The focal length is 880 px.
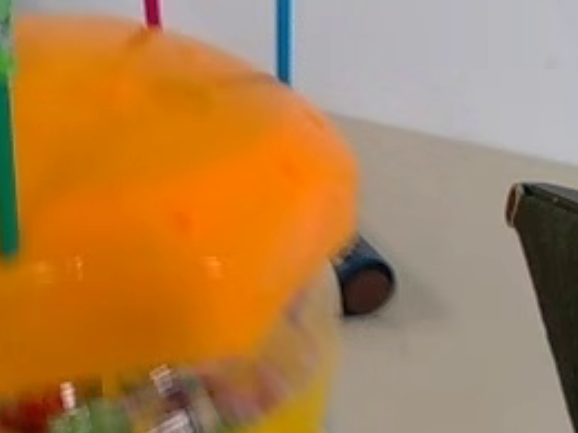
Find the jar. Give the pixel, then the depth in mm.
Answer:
[94, 313], 147 mm

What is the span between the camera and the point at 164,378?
154 millimetres

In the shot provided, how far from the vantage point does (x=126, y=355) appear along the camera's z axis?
15.1cm

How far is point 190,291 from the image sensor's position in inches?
5.99

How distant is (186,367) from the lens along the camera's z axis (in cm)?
15.5

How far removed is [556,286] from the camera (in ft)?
0.324
